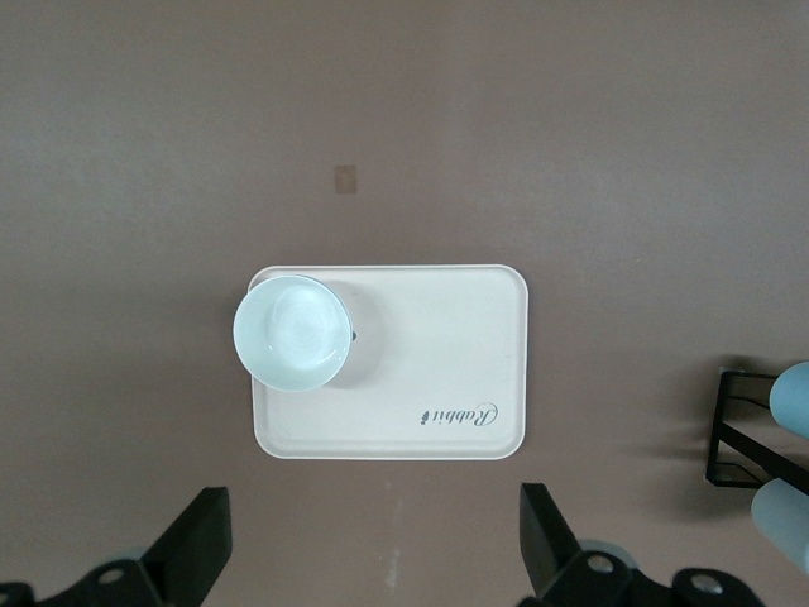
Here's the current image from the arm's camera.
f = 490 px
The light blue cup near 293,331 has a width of 0.119 meters.
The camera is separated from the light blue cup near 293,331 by 0.532 meters.
